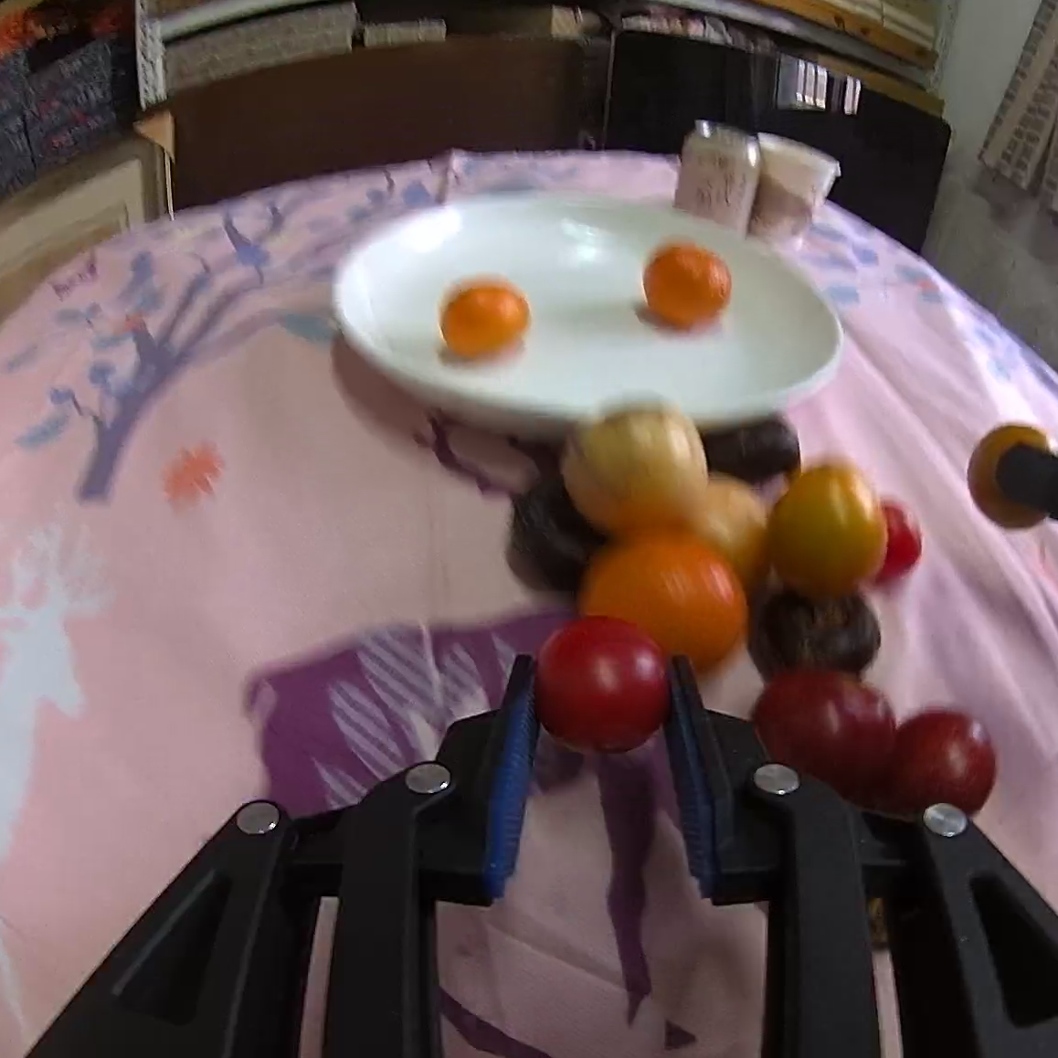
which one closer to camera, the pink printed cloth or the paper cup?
the pink printed cloth

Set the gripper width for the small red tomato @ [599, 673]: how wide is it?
26 millimetres

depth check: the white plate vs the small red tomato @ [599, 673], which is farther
the white plate

